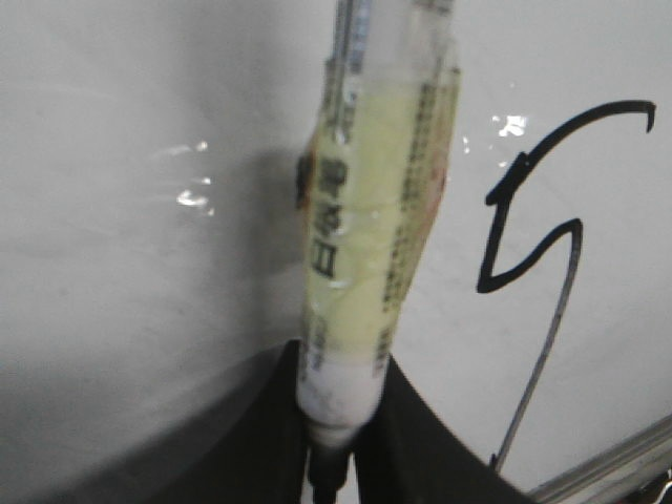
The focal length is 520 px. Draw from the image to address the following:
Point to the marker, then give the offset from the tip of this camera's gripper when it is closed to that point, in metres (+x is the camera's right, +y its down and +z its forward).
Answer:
(373, 242), offset (0.006, -0.031, -0.042)

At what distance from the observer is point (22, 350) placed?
10.2 centimetres

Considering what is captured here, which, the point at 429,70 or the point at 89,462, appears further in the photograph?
the point at 89,462

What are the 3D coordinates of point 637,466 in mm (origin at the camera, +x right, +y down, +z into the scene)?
(111, 87, 192)

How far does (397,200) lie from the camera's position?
0.072 meters

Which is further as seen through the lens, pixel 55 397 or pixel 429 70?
pixel 55 397

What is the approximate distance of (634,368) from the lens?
185 mm

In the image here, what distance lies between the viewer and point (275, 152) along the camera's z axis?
0.377 ft

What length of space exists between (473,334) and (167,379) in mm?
85

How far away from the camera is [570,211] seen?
0.157m

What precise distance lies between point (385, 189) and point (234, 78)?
5.4 centimetres

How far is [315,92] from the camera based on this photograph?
11.6 cm

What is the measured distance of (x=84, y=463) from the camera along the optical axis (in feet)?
0.361

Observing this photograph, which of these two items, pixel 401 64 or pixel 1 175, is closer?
pixel 401 64

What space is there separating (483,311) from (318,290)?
0.085 meters

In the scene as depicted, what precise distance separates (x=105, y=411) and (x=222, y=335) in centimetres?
2.8

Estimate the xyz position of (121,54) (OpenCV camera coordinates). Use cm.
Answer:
(-4.1, -3.4, 10.0)

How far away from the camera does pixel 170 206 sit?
4.18 inches
